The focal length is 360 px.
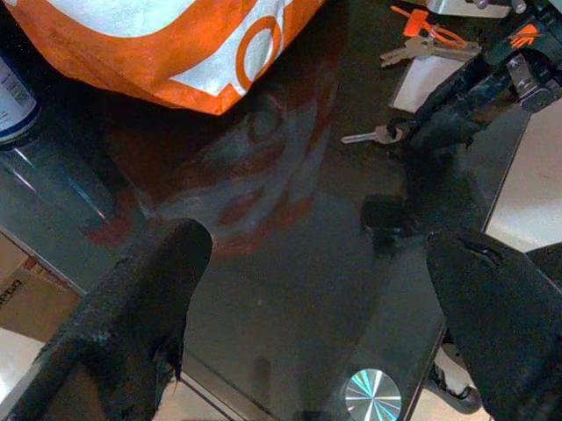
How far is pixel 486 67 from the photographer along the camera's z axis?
0.196 meters

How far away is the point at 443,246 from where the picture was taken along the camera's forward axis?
0.092m

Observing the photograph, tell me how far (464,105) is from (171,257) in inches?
7.82

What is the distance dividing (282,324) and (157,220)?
109 millimetres

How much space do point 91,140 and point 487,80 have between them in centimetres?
27.5

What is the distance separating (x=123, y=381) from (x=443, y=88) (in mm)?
238

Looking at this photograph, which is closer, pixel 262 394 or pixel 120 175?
pixel 262 394

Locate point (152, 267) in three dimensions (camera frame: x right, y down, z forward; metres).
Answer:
(-0.026, 0.011, 0.070)

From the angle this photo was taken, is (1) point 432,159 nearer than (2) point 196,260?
No

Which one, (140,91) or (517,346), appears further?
(140,91)

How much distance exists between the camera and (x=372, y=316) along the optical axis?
197mm

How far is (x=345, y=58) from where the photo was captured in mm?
302

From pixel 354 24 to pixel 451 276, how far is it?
0.298m

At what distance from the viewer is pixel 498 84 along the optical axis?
0.189 meters

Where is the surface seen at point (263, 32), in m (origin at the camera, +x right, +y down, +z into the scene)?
(-0.014, -0.130, 0.260)

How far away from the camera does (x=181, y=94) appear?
24.5cm

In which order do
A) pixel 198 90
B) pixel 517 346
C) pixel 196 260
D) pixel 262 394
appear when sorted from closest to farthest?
pixel 517 346 < pixel 196 260 < pixel 262 394 < pixel 198 90

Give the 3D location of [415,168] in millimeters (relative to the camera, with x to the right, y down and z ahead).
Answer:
(89, -28, 239)

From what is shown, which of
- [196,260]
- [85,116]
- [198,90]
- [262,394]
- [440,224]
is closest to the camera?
[196,260]

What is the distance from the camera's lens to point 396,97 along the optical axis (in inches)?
10.73

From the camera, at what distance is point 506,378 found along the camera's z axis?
69 mm

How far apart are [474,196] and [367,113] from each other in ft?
0.315

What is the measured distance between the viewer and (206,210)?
240 mm
